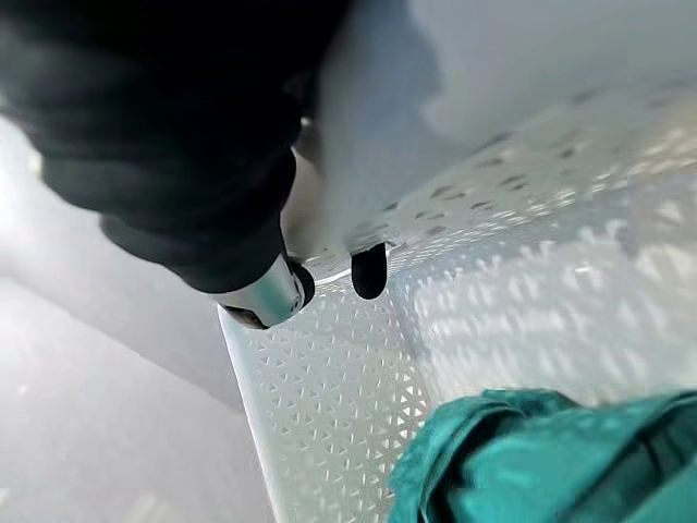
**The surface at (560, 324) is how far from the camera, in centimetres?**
18.9 cm.

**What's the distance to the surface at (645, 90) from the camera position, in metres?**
0.054 m.

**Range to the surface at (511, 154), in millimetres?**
74 mm.

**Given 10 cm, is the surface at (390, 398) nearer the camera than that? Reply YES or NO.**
NO.

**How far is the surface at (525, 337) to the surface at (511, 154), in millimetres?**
168 mm.

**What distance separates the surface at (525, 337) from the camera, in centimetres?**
20.8 cm.

